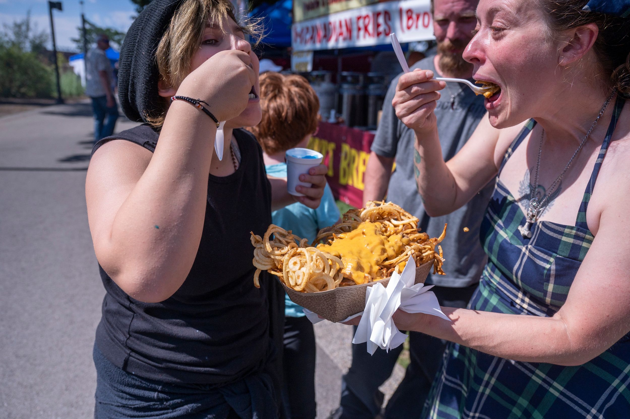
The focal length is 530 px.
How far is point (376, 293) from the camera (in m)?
0.815
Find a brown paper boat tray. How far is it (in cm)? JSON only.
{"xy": [344, 296], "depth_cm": 81.3}
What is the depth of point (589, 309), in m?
0.786
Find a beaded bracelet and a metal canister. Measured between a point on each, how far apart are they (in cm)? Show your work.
Beaded bracelet: at (196, 105), depth ~ 71.6 cm
Metal canister: at (375, 97), depth ~ 286.5 cm
Offset across the image ~ 67.9 cm
Depth offset = 286.5 - 71.6 = 214.9 cm
Straight-line distance = sqrt(offset across the image**2 + depth offset**2) = sqrt(67.9**2 + 214.9**2) = 225.4 cm
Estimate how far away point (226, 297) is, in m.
0.929
